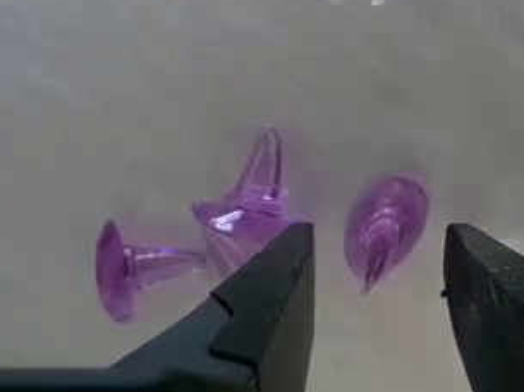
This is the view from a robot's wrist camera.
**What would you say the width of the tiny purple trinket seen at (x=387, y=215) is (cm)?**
That'd be about 1.5 centimetres.

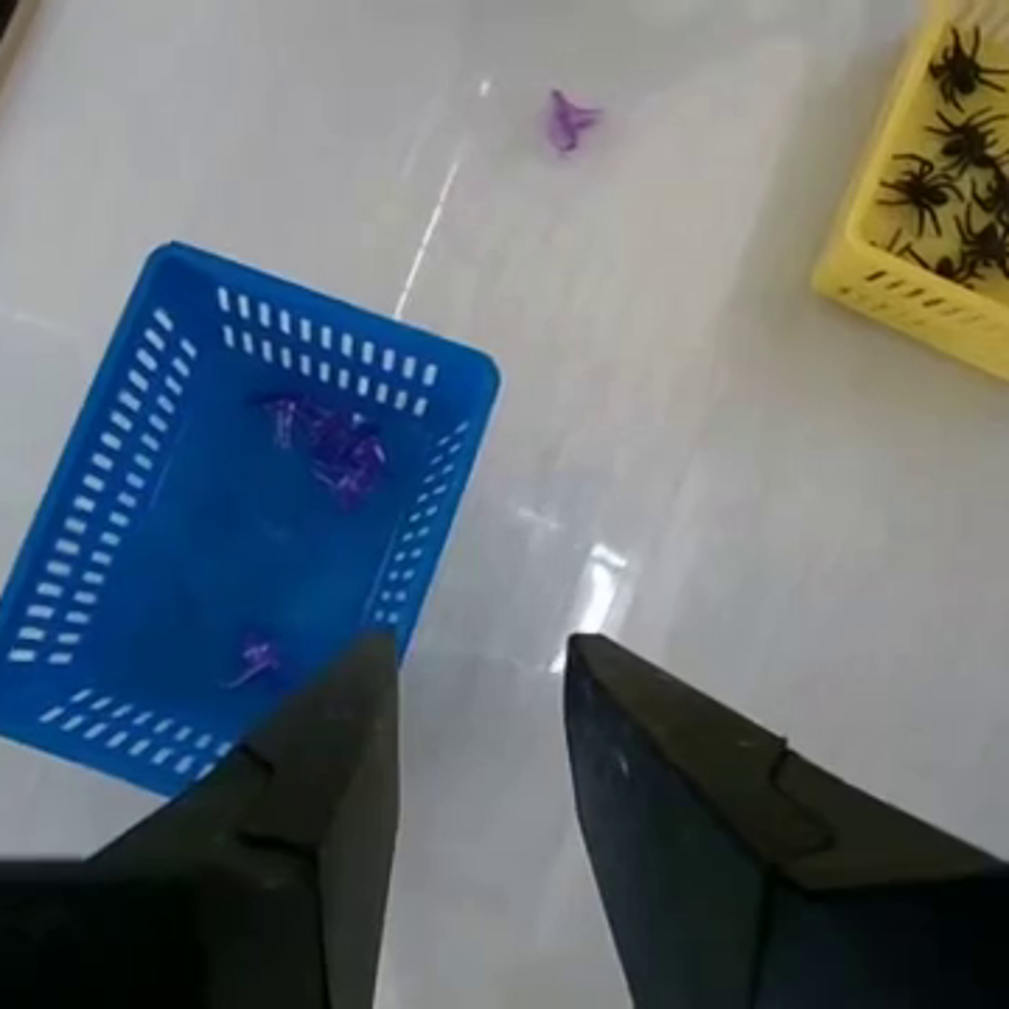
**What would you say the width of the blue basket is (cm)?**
That'd be about 11.3 centimetres.

